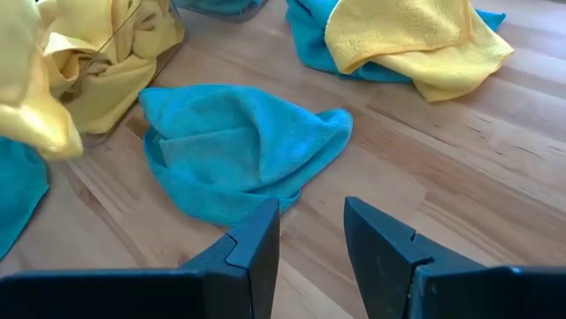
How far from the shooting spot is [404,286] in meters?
0.062

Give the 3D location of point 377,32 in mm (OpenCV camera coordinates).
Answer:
(90, -128, 288)

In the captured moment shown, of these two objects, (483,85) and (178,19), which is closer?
(483,85)

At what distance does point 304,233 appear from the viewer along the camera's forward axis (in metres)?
0.268

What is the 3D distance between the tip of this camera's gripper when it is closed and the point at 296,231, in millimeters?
169

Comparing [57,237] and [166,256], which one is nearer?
[166,256]

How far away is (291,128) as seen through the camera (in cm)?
29.5

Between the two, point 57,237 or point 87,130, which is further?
point 87,130

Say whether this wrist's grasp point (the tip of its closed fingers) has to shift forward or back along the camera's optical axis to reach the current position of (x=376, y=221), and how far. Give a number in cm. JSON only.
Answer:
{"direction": "back", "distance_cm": 2.7}

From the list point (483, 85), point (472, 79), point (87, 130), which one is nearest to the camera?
point (472, 79)

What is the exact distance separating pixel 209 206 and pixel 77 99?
9.11 inches

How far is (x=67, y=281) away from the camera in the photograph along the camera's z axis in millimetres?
34

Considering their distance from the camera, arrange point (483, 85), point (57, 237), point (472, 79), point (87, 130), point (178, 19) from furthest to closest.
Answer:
point (178, 19)
point (87, 130)
point (57, 237)
point (483, 85)
point (472, 79)

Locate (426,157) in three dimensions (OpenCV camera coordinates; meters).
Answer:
(0.130, -0.002, 0.269)

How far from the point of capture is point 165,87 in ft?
1.343

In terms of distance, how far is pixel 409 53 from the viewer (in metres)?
0.283

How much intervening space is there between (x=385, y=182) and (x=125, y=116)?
14.13 inches

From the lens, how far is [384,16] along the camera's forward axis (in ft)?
0.935

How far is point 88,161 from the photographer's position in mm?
383

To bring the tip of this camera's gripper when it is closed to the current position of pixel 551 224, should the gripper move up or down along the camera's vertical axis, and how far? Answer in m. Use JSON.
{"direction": "down", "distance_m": 0.032}

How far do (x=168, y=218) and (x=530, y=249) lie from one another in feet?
1.087

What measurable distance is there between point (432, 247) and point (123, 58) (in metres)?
0.422

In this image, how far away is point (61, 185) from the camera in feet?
1.241

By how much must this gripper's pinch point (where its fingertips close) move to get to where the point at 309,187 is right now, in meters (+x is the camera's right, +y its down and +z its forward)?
(0.011, 0.009, 0.177)

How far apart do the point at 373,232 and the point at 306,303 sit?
7.62 inches

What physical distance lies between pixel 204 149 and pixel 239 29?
0.693ft

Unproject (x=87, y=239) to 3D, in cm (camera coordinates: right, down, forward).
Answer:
(-23.2, 9.2, 32.8)
